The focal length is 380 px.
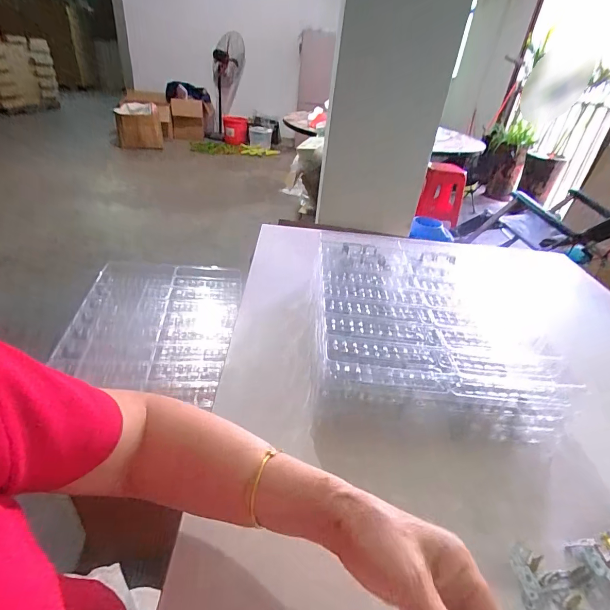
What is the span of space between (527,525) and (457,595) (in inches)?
9.33

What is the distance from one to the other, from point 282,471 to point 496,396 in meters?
0.317

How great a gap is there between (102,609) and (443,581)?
337mm

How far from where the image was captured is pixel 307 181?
2574mm

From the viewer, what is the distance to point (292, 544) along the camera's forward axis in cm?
38.1

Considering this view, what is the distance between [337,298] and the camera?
63.7 centimetres

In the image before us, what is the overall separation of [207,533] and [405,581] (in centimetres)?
22.4

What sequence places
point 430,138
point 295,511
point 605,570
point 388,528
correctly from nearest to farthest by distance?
point 388,528 → point 295,511 → point 605,570 → point 430,138

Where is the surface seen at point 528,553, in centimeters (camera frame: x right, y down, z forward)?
(23.1, 25.7, 38.9)

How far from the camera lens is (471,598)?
10.20 inches

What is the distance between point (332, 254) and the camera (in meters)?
0.786

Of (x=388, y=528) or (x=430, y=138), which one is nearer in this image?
(x=388, y=528)

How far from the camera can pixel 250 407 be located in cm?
54.3

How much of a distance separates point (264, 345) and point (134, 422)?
32.3cm

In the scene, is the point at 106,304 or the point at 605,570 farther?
the point at 106,304

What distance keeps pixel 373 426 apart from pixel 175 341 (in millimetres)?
485

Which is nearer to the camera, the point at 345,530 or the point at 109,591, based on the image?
the point at 345,530

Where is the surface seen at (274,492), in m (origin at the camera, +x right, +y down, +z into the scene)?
(-0.027, 0.162, 0.325)

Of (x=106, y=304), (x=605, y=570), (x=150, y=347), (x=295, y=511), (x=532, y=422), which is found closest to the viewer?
(x=295, y=511)

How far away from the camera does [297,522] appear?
12.50 inches

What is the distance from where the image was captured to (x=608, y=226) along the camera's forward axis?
2222 millimetres

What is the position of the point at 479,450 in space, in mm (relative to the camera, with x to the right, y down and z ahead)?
(237, 197, 509)

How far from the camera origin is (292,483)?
323mm
